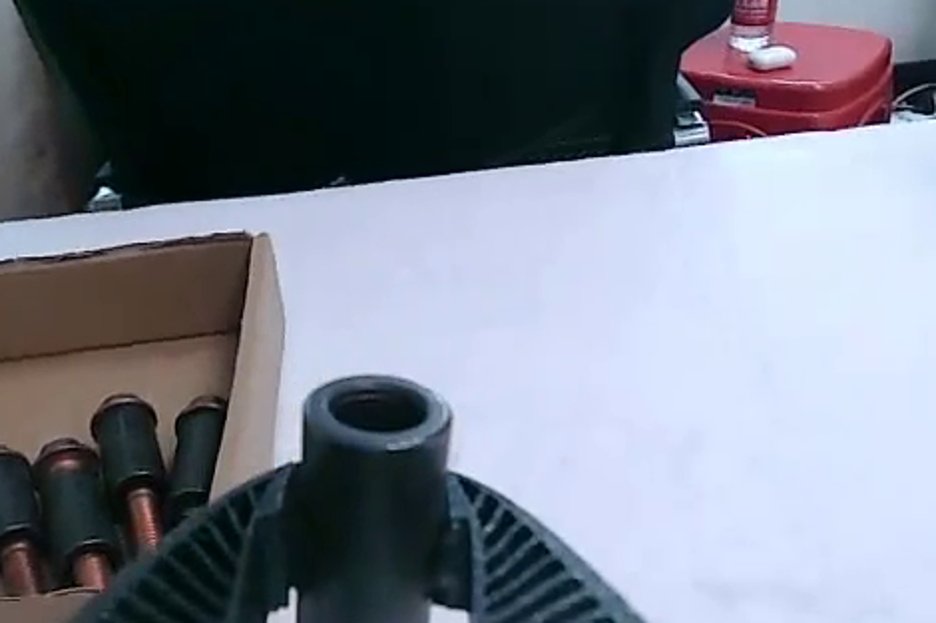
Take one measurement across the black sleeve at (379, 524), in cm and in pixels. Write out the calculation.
True size ≈ 2.2 cm
Opposite edges: (285, 522), (446, 526)
Apparent size = √((446 − 285)² + (526 − 522)²) = 161 px
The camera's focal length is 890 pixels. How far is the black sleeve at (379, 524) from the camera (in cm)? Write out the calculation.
Depth = focal length × true size ÷ apparent size = 890 × 2.2 ÷ 161 = 12.2 cm
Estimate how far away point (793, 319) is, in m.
0.309
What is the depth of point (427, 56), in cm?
62.6
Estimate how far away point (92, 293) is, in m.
0.336
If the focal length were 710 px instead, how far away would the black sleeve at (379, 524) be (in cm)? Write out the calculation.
Depth = focal length × true size ÷ apparent size = 710 × 2.2 ÷ 161 = 9.7 cm
